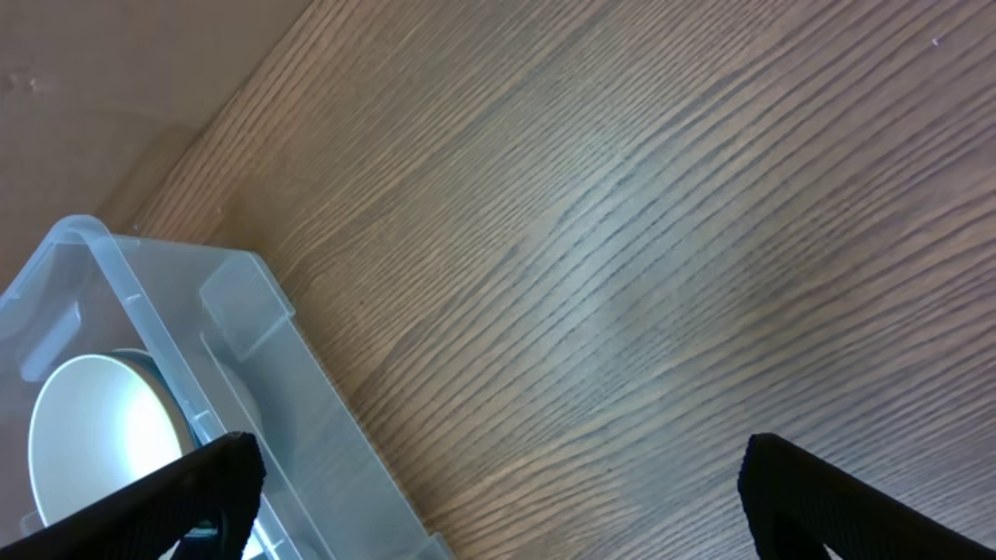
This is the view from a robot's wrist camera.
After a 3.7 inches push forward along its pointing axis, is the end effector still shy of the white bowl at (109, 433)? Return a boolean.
true
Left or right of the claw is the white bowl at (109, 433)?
left
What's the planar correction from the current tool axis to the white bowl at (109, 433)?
11.8 inches left, 7.8 inches down
